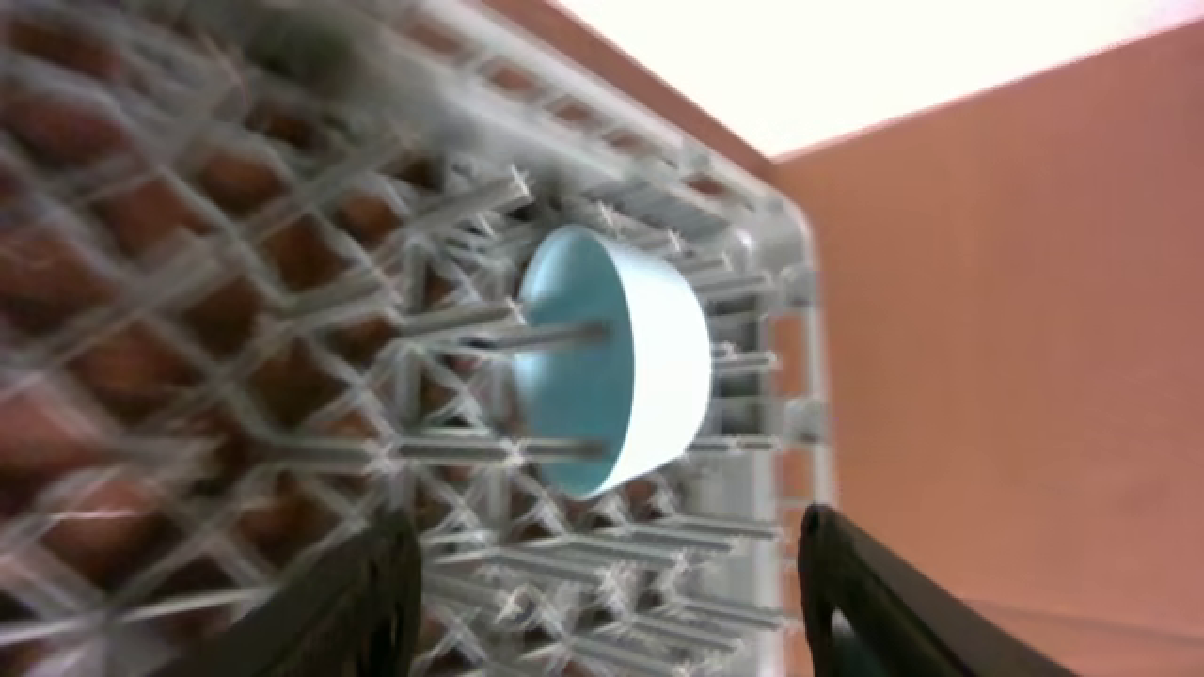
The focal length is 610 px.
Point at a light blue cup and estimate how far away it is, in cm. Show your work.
Pixel: (621, 397)
Opposite edges: (613, 243), (613, 486)
Apparent span = 486 − 243 = 243 px
Real span ≈ 10.2 cm
Depth = focal length × real span / apparent span = 610 × 10.2 / 243 = 25.6 cm
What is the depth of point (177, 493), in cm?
21.6
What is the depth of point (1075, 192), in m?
0.45
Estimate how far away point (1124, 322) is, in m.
0.42
